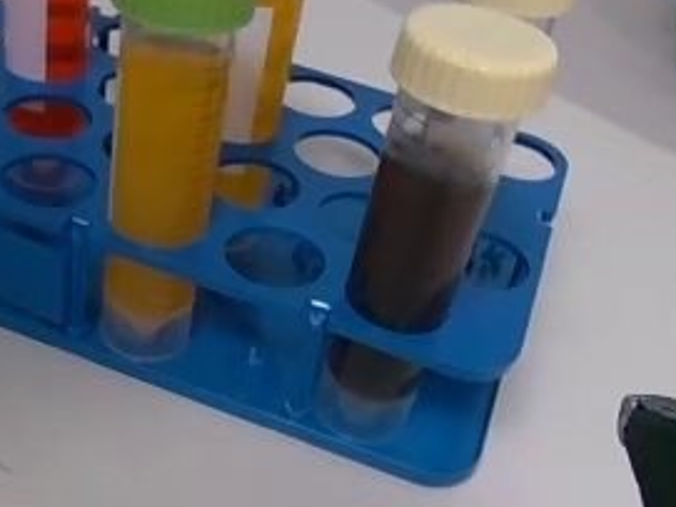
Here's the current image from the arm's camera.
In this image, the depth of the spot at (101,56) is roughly 35 centimeters.
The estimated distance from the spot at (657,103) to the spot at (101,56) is 30 centimeters.
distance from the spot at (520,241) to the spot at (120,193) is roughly 12 centimeters
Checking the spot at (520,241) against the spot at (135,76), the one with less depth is the spot at (135,76).
